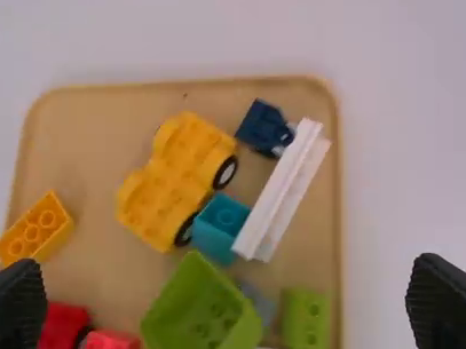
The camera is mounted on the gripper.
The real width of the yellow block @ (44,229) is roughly 1.5 in.
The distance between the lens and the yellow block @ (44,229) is 13.8 in.
